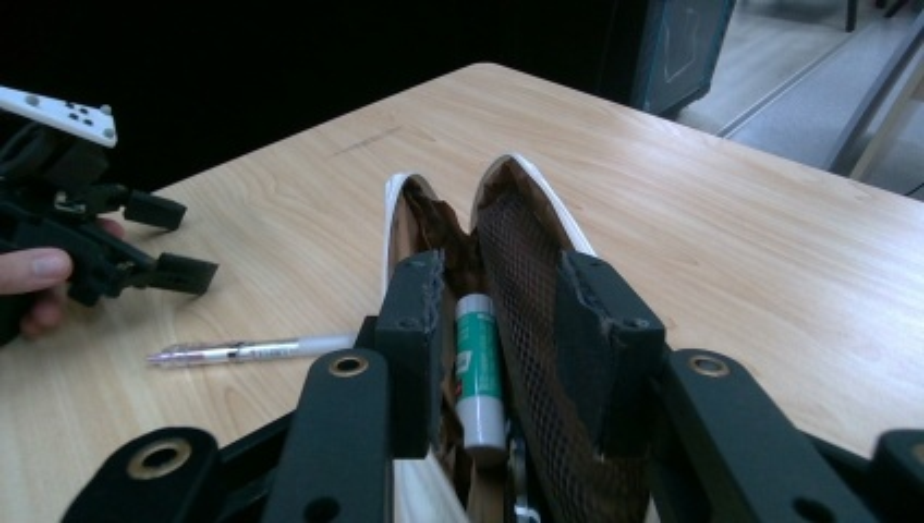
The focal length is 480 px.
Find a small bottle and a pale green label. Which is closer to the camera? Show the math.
Small bottle: pixel (480, 404), depth ≈ 23.1 cm
Pale green label: pixel (476, 334), depth ≈ 26.3 cm
Compare the depths: 23.1 < 26.3
Closer to the camera: small bottle
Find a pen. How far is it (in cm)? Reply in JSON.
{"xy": [184, 354], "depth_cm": 29.0}
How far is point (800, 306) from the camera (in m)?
0.299
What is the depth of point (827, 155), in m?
1.557
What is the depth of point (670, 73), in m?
1.563
